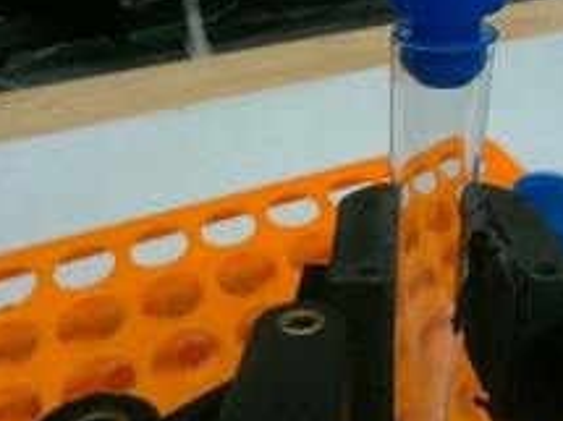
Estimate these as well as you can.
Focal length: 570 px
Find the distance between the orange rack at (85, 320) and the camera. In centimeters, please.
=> Approximately 17.4 centimeters.
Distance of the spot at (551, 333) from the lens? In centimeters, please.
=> Approximately 6.9 centimeters.
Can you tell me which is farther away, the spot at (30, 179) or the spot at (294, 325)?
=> The spot at (30, 179).
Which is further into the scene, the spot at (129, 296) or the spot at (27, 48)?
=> The spot at (27, 48).
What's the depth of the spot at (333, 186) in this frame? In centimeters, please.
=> Approximately 20.6 centimeters.
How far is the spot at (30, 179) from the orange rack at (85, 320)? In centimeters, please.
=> Approximately 15.1 centimeters.
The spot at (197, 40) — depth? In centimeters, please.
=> Approximately 165.9 centimeters.
